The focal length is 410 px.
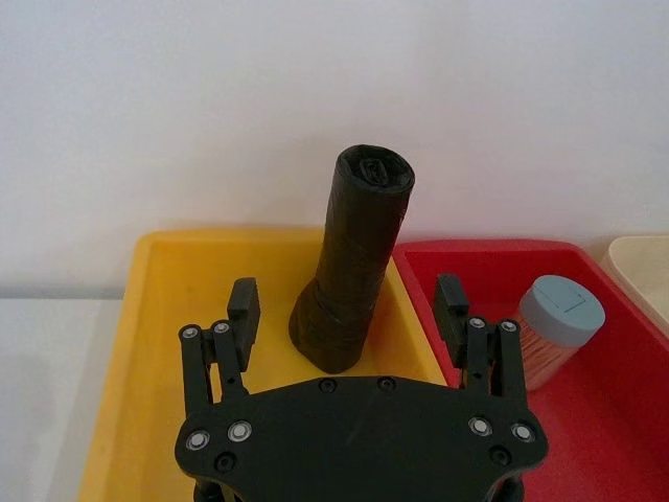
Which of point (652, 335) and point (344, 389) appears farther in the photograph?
point (652, 335)

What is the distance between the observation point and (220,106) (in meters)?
0.282

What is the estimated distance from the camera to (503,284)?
0.395 meters

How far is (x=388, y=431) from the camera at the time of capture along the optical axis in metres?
0.108

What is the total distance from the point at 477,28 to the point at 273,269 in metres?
0.231

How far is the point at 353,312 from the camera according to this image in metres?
0.279

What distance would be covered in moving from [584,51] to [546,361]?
0.734ft

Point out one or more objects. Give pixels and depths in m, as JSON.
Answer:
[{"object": "yellow bin", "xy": [158, 314], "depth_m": 0.317}, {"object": "garbage bag", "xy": [353, 261], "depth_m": 0.246}]

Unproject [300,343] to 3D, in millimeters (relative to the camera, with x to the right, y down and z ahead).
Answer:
(-26, 73, 329)

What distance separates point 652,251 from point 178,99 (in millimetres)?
452

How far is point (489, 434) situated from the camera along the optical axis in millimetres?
107

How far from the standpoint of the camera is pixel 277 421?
112mm

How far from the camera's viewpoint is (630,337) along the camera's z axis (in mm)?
329

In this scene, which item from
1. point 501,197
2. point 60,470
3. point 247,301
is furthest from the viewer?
point 501,197

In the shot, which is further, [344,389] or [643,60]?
[643,60]

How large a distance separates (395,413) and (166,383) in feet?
0.744

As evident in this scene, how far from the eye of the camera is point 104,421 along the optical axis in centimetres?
21.1

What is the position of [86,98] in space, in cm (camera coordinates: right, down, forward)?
(-16.2, -10.1, 26.8)
